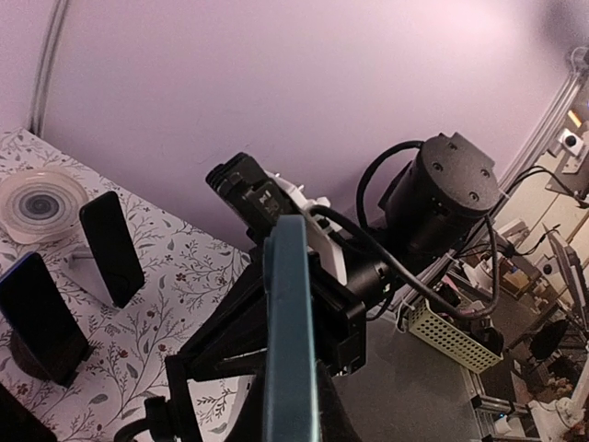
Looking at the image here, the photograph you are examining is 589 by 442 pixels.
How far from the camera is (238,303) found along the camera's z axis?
0.610 feet

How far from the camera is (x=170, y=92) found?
55.4 centimetres

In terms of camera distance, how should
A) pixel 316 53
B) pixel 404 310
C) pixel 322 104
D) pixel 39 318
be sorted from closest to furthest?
1. pixel 39 318
2. pixel 316 53
3. pixel 322 104
4. pixel 404 310

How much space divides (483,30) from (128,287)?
28.68 inches

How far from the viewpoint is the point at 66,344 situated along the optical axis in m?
0.268

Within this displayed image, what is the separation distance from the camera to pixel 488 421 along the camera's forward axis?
0.528 m

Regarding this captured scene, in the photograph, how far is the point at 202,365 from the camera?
0.563 ft

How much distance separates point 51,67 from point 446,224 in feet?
2.703

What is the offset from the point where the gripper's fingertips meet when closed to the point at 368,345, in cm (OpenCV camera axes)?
(15.4, 20.7, 48.8)

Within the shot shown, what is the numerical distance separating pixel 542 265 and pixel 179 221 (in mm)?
828

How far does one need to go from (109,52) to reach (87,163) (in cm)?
26.9

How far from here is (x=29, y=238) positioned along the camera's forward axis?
351 millimetres

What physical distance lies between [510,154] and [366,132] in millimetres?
315

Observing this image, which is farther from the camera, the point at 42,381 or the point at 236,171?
the point at 42,381

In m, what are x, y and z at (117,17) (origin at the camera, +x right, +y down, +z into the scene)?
(-0.356, -0.407, 0.485)

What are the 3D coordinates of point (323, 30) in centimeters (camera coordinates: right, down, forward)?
(5.6, -32.3, 48.1)

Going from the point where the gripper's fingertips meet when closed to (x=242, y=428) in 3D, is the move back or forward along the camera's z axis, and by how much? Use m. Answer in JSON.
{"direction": "back", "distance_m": 0.035}

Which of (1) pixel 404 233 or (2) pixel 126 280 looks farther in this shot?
(2) pixel 126 280

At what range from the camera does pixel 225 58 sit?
1.698ft

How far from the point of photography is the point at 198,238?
59.8cm

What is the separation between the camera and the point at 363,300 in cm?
19.7

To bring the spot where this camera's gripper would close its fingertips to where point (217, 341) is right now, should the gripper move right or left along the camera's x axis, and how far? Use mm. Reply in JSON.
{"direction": "left", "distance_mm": 45}

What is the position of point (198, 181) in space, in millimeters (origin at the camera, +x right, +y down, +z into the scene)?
(-194, -72, 635)

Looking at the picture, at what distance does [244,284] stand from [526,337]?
3647 mm

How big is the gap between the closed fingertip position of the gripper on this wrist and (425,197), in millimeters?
121

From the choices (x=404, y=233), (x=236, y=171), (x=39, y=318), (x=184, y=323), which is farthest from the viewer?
(x=184, y=323)

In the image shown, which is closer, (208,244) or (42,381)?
(42,381)
